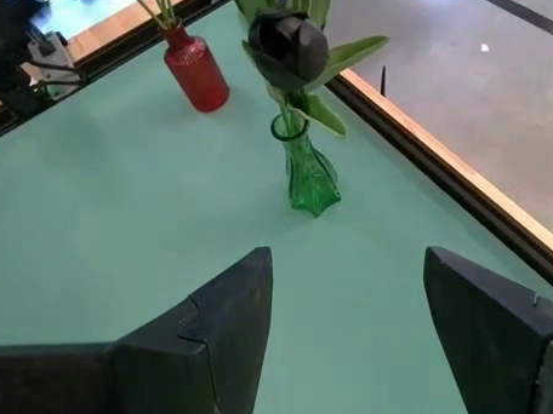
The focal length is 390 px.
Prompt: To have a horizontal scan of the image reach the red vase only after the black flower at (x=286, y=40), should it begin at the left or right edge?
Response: right

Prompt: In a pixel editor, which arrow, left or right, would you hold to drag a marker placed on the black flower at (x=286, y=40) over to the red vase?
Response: left

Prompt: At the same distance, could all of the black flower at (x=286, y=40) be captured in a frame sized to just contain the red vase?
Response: yes

